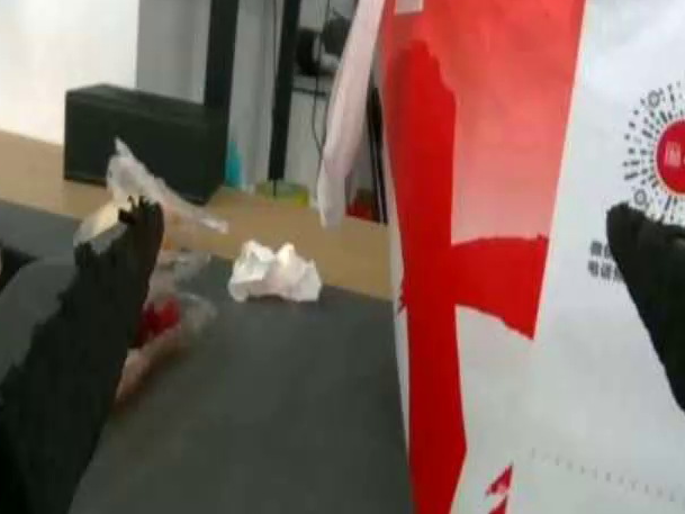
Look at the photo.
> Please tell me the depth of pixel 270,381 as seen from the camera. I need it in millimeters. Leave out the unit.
444
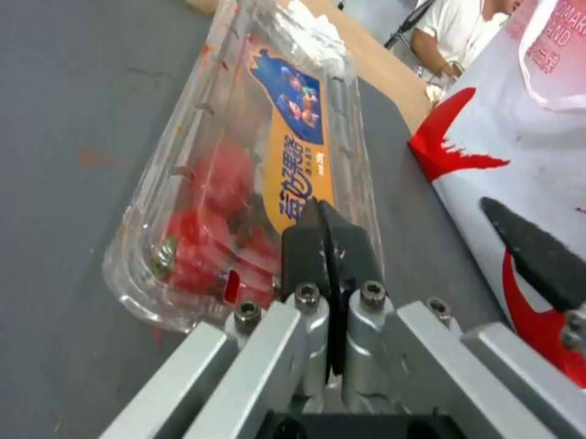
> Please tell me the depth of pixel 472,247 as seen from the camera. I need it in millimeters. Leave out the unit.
292
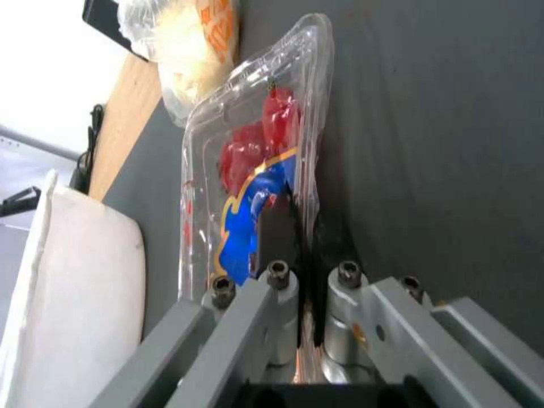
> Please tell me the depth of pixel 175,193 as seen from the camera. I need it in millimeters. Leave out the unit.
265
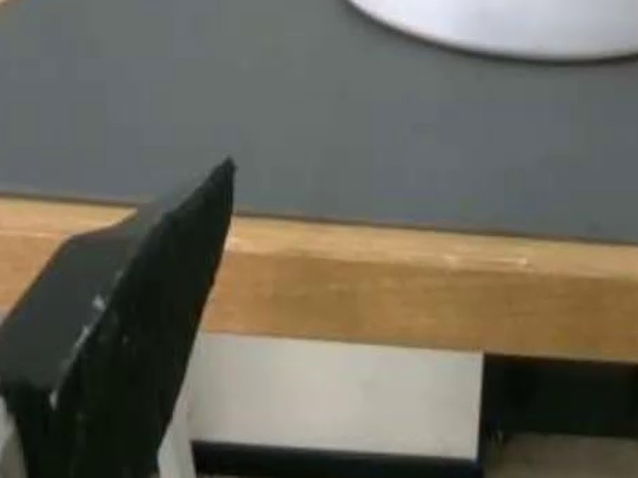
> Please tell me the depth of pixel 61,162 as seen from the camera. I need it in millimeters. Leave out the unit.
216
